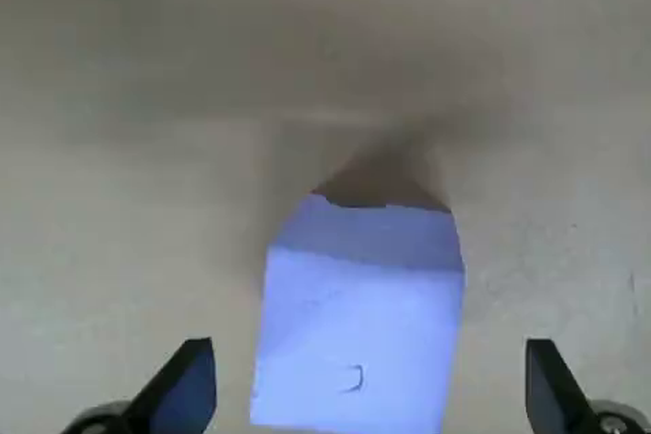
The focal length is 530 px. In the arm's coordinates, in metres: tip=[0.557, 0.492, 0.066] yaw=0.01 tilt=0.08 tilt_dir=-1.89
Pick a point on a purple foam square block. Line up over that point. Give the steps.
Purple foam square block: pixel (364, 286)
Spot straight below the gripper: (375, 343)
Error right in the image ≈ -0.002 m
Error up in the image ≈ 0.021 m
Image right, in the arm's axes = (cos(yaw), sin(yaw)) = (cos(0.01), sin(0.01)) = (1.000, 0.010)
Image up, in the arm's axes = (-sin(yaw), cos(yaw)) = (-0.010, 1.000)
Move = error right * image right + error up * image up = -0.002 * (1.000, 0.010) + 0.021 * (-0.010, 1.000) = (-0.002, 0.021) m
New position = tip + move = (0.557, 0.492) + (-0.002, 0.021) = (0.555, 0.513) m
Length of the move = sqrt((-0.002)^2 + 0.021^2) = 0.021 m
Lined up before the move (within 0.02 m)? 0.021 >= 0.02, so no
